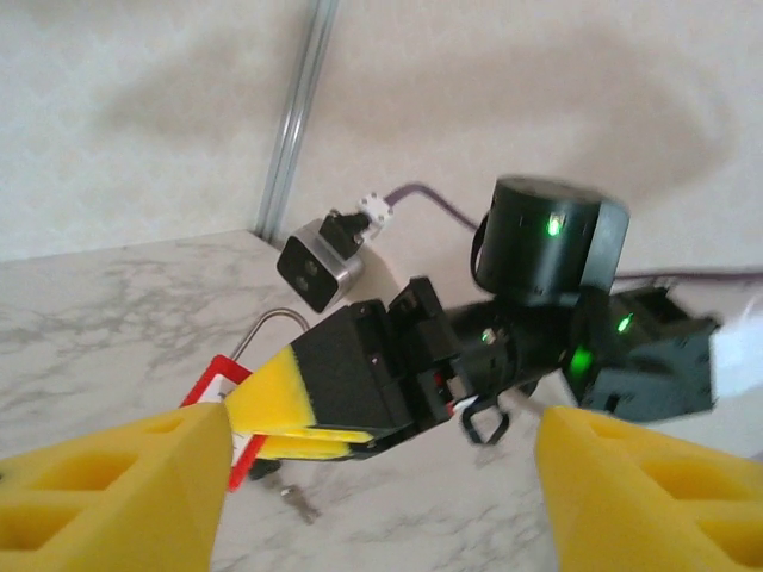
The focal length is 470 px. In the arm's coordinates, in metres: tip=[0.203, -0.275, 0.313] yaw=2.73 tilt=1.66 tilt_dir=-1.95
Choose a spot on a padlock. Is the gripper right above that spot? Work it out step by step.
Padlock: at (216, 379)
Where the gripper would land: below the image
Offset right in the image ≈ -0.054 m
Offset up in the image ≈ 0.091 m
Image right, in the arm's axes = (cos(yaw), sin(yaw)) = (cos(2.73), sin(2.73)) = (-0.916, 0.400)
Image up, in the arm's axes = (-sin(yaw), cos(yaw)) = (-0.400, -0.916)
Move = offset right × image right + offset up × image up = -0.054 × (-0.916, 0.400) + 0.091 × (-0.400, -0.916) = (0.013, -0.105) m
Target = tip + move = (0.203, -0.275) + (0.013, -0.105) = (0.216, -0.380) m
Length of the move = √(0.013² + (-0.105)²) = 0.106 m
Lined up (within 0.02 m)? 0.106 ≥ 0.02, so no
